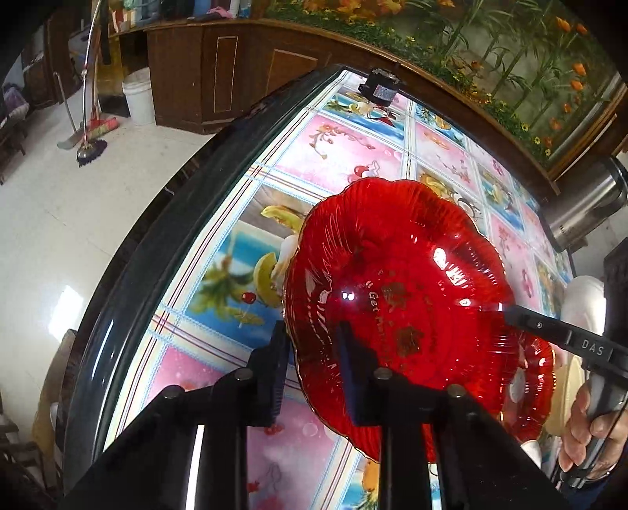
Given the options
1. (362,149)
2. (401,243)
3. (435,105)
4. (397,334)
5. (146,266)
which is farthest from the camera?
(435,105)

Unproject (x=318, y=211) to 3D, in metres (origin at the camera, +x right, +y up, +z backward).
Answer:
(0.004, 0.033, -0.148)

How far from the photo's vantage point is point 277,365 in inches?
3.41

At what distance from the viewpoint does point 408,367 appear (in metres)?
0.16

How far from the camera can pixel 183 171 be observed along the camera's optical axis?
190 millimetres

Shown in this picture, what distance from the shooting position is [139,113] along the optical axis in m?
1.07

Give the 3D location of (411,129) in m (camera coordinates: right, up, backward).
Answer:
(0.164, 0.224, -0.332)

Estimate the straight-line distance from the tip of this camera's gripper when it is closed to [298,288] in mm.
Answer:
23

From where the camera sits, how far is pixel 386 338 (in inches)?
6.62

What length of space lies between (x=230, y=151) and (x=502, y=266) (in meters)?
0.28

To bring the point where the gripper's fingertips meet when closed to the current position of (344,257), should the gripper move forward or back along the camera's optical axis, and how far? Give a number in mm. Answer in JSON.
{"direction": "forward", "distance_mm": 42}

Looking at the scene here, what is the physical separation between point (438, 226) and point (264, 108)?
0.24m

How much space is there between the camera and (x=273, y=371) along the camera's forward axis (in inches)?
3.25

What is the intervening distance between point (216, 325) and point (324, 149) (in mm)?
205

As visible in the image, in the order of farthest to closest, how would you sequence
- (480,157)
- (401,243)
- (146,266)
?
(480,157), (401,243), (146,266)

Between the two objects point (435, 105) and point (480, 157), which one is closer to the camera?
point (480, 157)

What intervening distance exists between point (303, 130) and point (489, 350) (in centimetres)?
29.7

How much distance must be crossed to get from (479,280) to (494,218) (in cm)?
19.4

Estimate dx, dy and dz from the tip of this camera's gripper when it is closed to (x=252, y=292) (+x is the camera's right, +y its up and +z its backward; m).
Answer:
(-0.041, 0.016, -0.029)

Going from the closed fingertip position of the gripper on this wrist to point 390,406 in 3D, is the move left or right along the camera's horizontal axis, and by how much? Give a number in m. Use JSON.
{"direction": "right", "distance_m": 0.024}

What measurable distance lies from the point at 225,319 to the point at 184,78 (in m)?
1.42

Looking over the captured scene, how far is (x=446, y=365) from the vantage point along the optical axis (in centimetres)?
16.9

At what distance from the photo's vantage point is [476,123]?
0.84 metres

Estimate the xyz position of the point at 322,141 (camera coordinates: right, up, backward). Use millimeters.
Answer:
(10, 139, -247)

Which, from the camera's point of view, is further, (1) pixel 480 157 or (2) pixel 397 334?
(1) pixel 480 157

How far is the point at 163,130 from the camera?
116.3 cm

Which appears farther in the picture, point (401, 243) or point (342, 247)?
point (401, 243)
